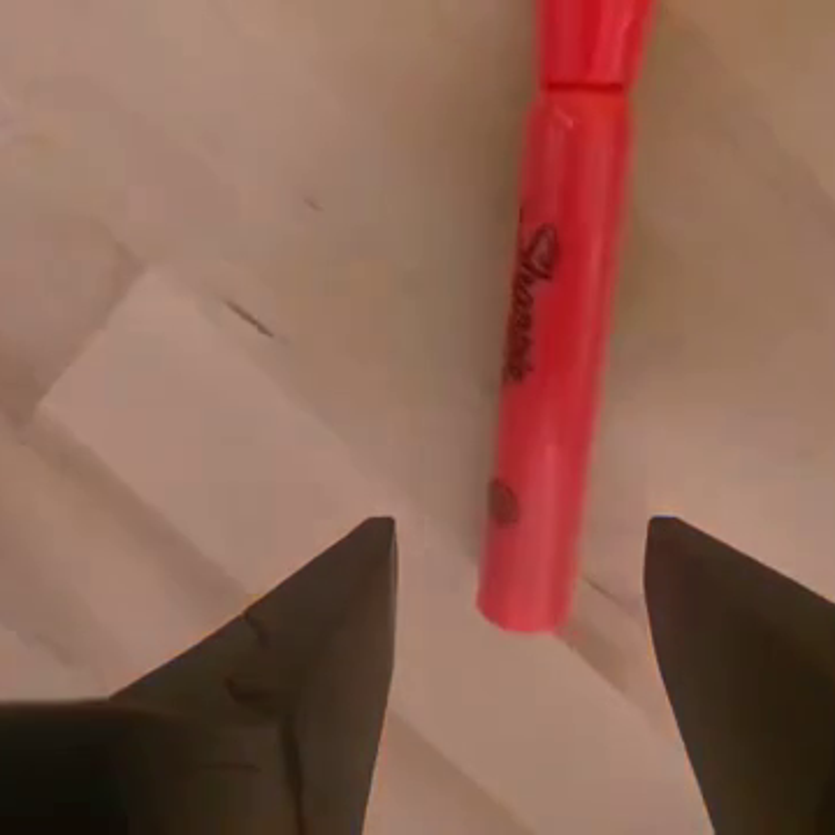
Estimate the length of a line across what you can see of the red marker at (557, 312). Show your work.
Physical size ≈ 1.7 cm
Endpoints: (510, 308), (609, 318)
Size in the image = √((609 - 510)² + (318 - 308)²) = 100 px
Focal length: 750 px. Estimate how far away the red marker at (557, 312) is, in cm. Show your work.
Distance = focal length · physical size / size in the image = 750 · 1.7 / 100 = 12.8 cm
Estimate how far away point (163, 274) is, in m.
0.139
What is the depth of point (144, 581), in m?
0.165
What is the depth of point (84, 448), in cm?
15.4
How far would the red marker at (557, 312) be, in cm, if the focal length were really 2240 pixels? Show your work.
Distance = focal length · physical size / size in the image = 2240 · 1.7 / 100 = 38.1 cm
